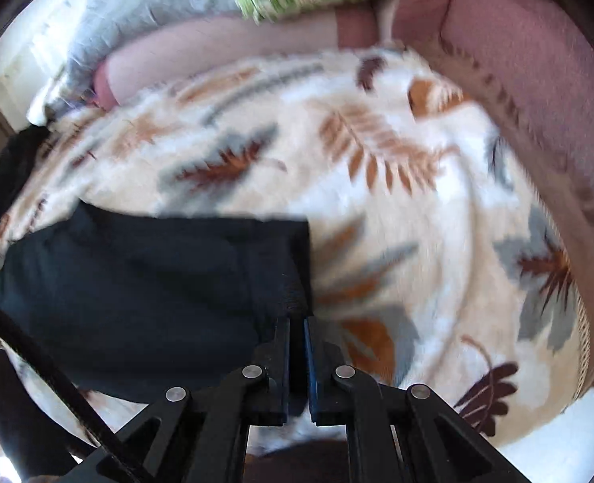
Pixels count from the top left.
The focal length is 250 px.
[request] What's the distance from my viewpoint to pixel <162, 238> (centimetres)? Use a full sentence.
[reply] Pixel <162, 238> sits 19.3 centimeters from the camera.
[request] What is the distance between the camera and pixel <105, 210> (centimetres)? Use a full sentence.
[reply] From the viewpoint of this photo, pixel <105, 210> is 22.4 centimeters away.
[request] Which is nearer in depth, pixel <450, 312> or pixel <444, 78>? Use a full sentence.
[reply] Between pixel <450, 312> and pixel <444, 78>, the one that comes first in depth is pixel <450, 312>.
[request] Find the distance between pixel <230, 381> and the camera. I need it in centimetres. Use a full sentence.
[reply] The distance from the camera to pixel <230, 381> comes out to 6.4 centimeters.
